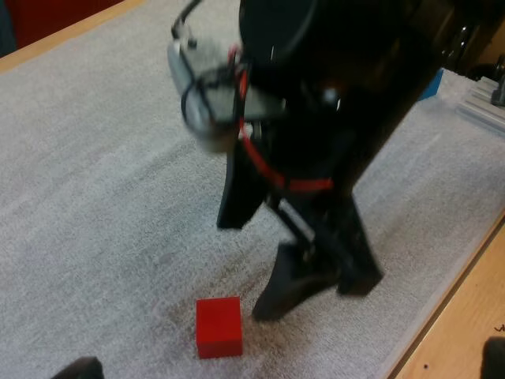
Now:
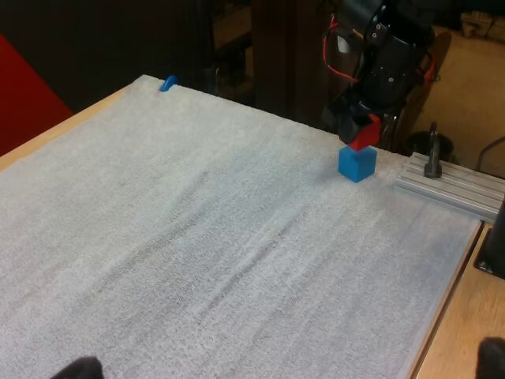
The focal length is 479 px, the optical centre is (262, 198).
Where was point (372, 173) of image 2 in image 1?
[434, 94]
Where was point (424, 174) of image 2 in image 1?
[491, 102]
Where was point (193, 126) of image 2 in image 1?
hidden
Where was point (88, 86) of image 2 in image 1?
out of view
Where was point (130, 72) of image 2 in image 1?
out of view
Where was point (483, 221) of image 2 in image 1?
out of view
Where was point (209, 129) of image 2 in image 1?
hidden
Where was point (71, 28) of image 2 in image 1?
out of view
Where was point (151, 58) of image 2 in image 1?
out of view
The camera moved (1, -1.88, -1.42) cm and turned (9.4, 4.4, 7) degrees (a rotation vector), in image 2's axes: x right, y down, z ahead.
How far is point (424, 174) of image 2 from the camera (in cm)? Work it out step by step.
Match in image 1: (491, 102)
Lens distortion: small
Corrected for the turn = (491, 102) rotated by (-9.4, -4.4, -7) degrees = (435, 160)
Disparity in y = 160 − 174 = -14 px
Pixels from centre = 160 − 198 = -38 px
Depth = (focal length × move down − pixels from centre × move ahead) ÷ disparity = (479 × (-1.88) − (-38) × (-1.42)) ÷ (-14) = (-900.52 − 53.96) ÷ (-14) = -954.48 ÷ (-14) = 68.2 cm
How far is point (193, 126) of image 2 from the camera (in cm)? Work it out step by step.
Match in image 1: hidden, so can't triangulate
Depth by eye ≈ 87.5 cm
